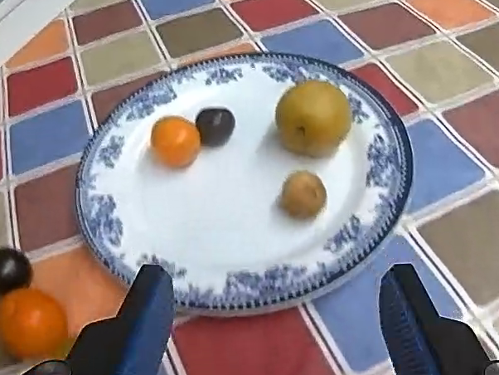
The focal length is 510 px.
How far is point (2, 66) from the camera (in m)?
0.451
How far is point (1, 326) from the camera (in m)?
0.232
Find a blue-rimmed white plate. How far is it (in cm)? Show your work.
Position in the image: (210, 221)
Opposite edges: (76, 202), (412, 165)
Apparent size = √((412 - 76)² + (202 - 165)²) = 338 px
Actual size ≈ 21.3 cm
Depth = focal length · actual size / apparent size = 510 · 21.3 / 338 = 32.1 cm
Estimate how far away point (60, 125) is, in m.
0.382
